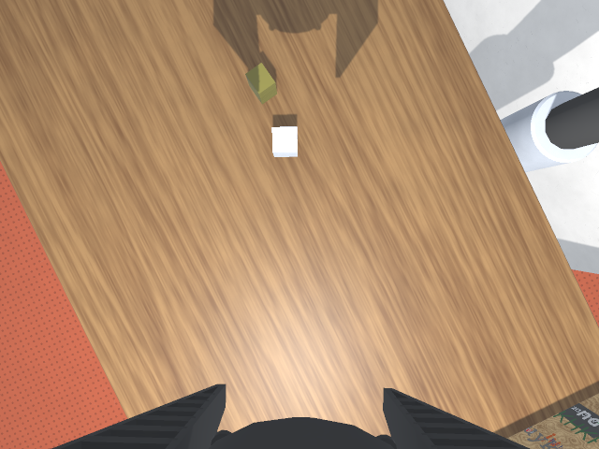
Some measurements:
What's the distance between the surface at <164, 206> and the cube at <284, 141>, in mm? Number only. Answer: 178
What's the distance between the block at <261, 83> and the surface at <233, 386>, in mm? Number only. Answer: 383
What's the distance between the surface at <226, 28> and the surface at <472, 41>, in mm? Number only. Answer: 609
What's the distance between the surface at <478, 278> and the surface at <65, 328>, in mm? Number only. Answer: 1501
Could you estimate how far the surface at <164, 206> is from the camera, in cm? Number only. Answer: 42.3
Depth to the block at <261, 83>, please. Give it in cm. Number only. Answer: 38.7
